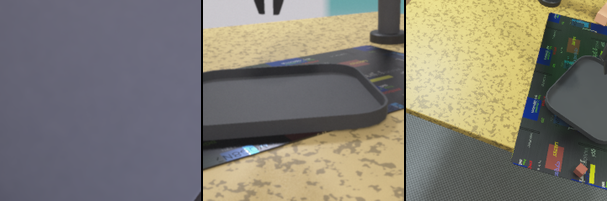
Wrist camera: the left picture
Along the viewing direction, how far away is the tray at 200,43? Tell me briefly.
In camera coordinates, the tray at 200,43 has a depth of 8.7 inches.

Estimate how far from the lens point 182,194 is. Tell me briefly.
The distance from the camera to point 182,194 is 9.8 inches.

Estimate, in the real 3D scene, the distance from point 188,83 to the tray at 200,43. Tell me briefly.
Between point 188,83 and the tray at 200,43, the distance is 0.8 inches.

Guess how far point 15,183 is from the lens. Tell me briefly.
Point 15,183 sits 10.2 inches from the camera.

